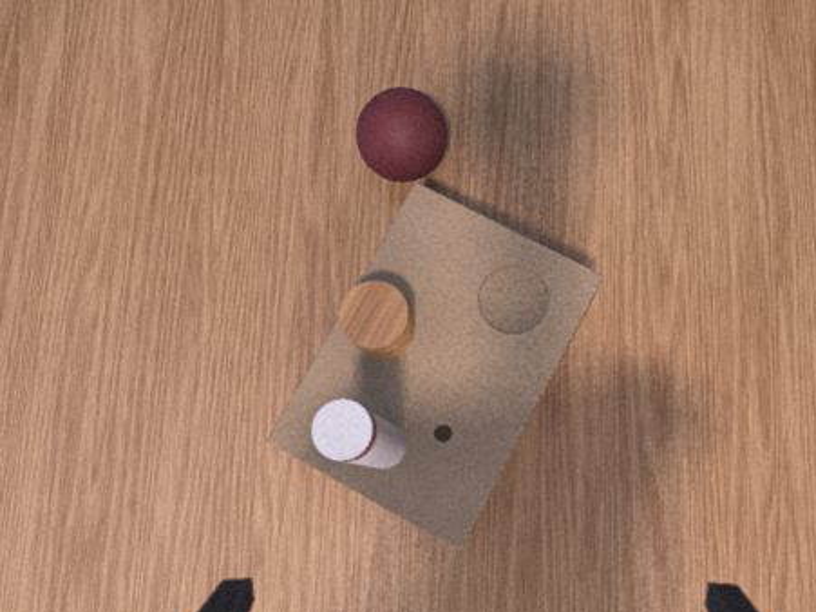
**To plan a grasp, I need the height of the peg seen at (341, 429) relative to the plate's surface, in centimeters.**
6.9

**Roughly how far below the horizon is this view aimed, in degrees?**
75

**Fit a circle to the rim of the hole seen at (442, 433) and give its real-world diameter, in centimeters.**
0.6

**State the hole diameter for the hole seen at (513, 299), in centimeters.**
2.5

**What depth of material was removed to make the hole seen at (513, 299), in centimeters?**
0.3

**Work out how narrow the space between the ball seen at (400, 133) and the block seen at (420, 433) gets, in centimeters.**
1.3

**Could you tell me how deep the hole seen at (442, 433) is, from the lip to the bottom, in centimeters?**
0.5

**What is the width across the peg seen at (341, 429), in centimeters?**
1.5

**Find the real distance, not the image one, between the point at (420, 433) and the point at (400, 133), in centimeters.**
11.5

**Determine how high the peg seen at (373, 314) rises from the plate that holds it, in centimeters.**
2.1

